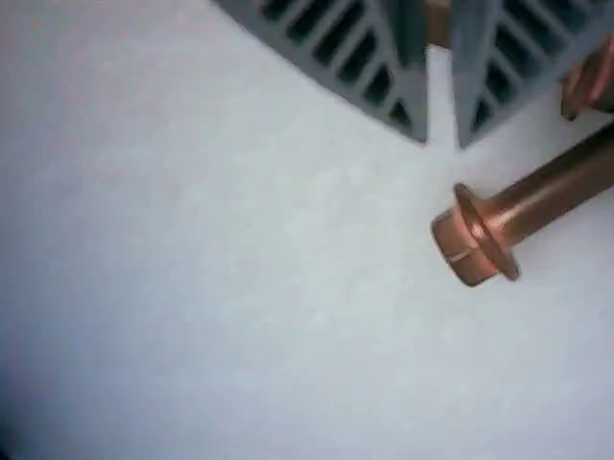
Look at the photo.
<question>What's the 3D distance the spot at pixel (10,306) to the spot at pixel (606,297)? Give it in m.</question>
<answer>0.240 meters</answer>
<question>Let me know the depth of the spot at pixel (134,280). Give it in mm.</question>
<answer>179 millimeters</answer>
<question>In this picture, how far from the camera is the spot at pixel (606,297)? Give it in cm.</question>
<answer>17.4 centimeters</answer>
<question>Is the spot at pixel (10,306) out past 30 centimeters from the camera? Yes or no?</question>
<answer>no</answer>
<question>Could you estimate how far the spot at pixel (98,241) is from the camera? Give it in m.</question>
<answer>0.186 meters</answer>
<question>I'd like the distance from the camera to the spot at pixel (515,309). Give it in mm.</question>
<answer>173 millimeters</answer>
